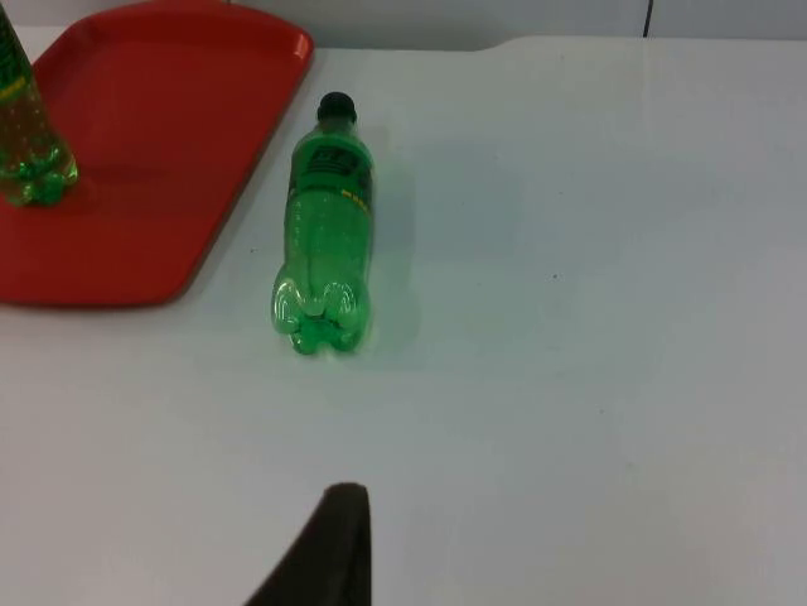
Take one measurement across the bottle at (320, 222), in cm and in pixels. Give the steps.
True size: about 5.8 cm
Opposite edges: (285, 221), (371, 224)
Apparent size = sqrt((371 - 285)^2 + (224 - 221)^2) = 86 px
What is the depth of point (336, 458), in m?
0.446
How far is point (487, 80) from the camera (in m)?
0.687
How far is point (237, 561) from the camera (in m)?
0.410
